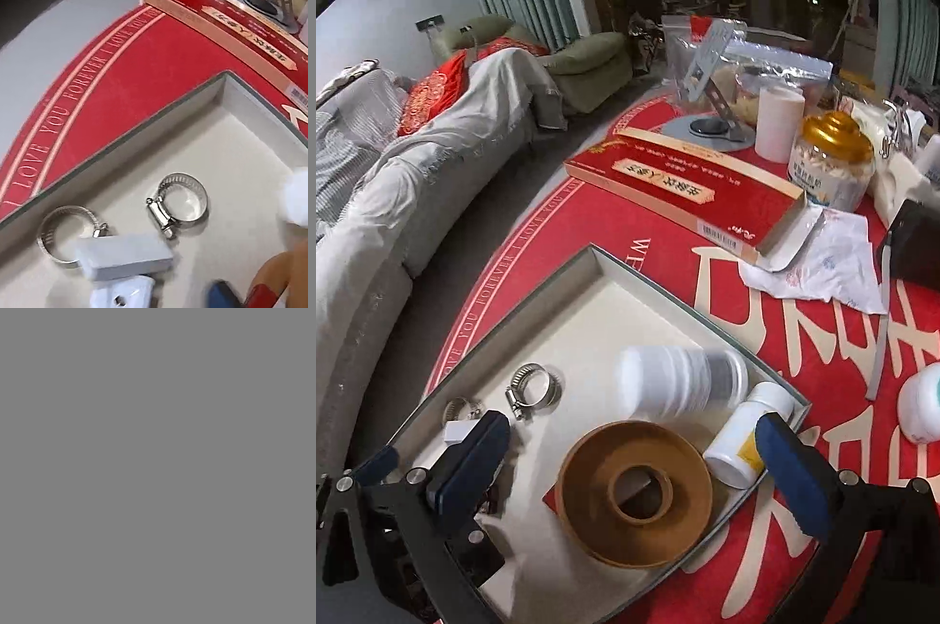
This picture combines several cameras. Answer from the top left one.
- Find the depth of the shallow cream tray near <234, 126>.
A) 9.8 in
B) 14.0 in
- A
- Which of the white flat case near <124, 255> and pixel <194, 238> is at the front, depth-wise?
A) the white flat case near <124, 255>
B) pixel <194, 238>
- A
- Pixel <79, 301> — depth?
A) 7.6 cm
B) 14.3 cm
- B
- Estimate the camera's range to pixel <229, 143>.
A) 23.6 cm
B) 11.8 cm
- A
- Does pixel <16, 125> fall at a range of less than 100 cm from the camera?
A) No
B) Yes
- B
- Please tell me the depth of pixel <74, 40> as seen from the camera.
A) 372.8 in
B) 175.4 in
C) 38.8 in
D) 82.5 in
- C
